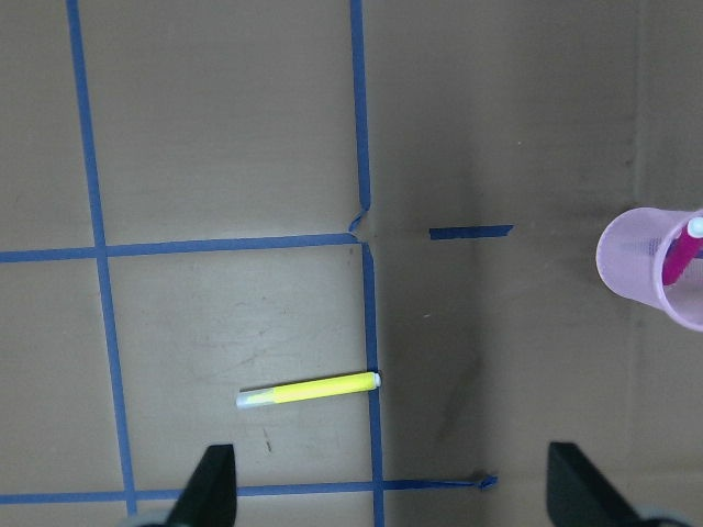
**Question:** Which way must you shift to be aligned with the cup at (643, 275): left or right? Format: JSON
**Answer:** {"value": "right"}

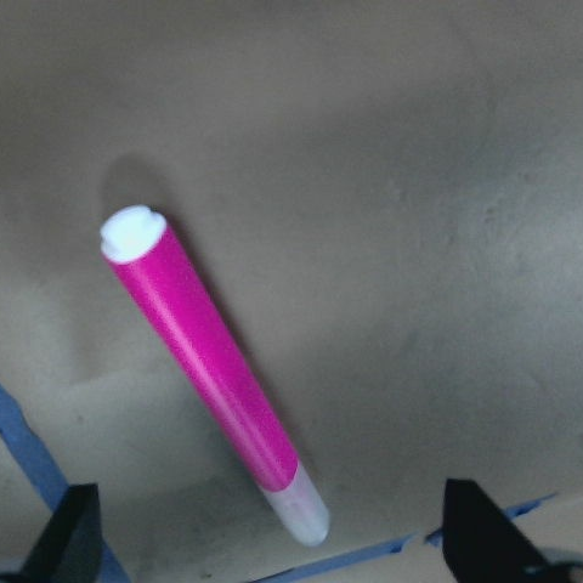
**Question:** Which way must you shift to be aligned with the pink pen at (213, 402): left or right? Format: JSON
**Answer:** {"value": "left"}

